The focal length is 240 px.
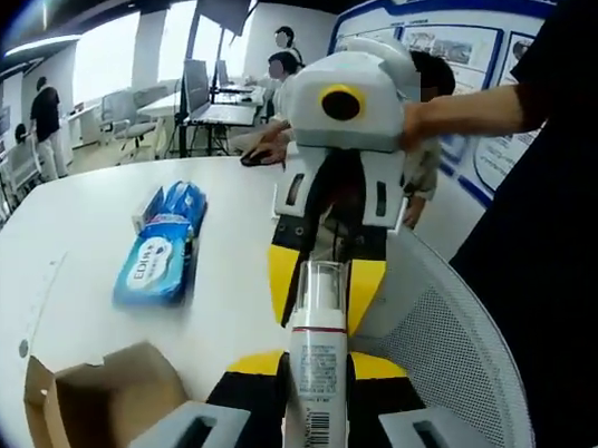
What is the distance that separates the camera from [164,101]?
1.808 metres

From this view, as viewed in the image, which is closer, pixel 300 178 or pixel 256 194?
pixel 300 178

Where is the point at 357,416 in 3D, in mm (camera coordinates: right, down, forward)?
(18, 64, 57)

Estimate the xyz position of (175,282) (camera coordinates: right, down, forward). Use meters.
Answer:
(-0.180, 0.080, 0.299)

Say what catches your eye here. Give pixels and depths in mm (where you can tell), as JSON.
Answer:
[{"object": "white bottle", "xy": [316, 400], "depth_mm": 77}, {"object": "white table", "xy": [73, 222]}, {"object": "brown cardboard shoe box", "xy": [95, 411]}]

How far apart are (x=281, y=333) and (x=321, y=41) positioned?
13.672ft

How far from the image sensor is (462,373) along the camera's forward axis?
0.185 m

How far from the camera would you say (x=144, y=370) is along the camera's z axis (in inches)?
7.41

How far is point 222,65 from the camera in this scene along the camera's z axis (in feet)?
4.811

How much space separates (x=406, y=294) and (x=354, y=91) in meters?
0.269

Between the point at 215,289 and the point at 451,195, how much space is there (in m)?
1.558

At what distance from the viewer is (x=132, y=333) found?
0.255m

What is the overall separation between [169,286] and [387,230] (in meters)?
0.297

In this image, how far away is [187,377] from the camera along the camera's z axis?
23.0 cm

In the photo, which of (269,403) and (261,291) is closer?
(269,403)

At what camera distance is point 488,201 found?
108.2 centimetres

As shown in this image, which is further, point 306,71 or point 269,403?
point 306,71

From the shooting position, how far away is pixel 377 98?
11.3 centimetres
